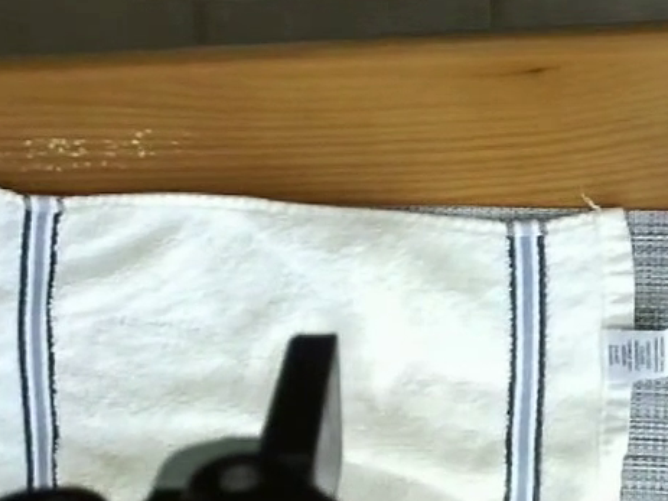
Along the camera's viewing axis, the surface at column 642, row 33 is 44.5 cm out.
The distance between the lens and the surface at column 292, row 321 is 49.6 cm.
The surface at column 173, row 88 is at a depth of 48.5 cm.
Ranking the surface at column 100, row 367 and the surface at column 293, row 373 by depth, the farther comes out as the surface at column 100, row 367.
